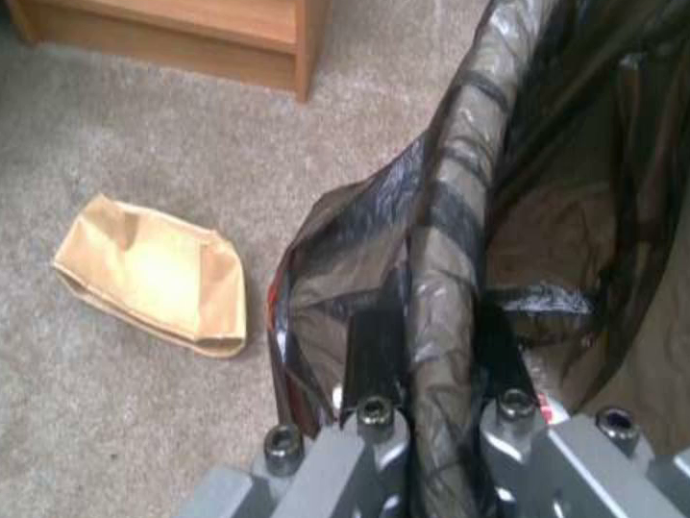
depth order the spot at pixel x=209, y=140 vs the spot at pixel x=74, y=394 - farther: the spot at pixel x=209, y=140
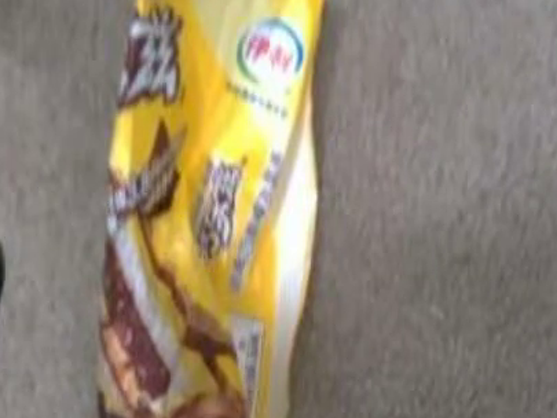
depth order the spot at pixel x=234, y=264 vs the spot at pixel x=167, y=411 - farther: the spot at pixel x=234, y=264
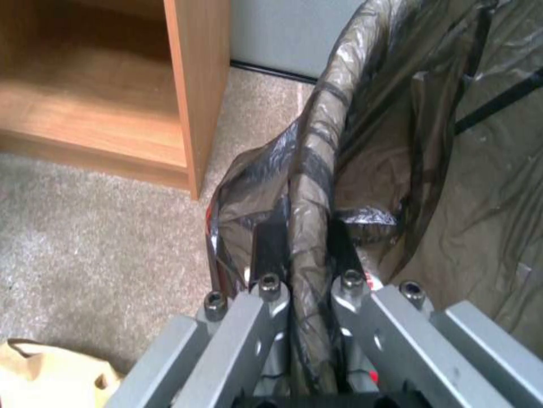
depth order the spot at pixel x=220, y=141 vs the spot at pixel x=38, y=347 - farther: the spot at pixel x=220, y=141
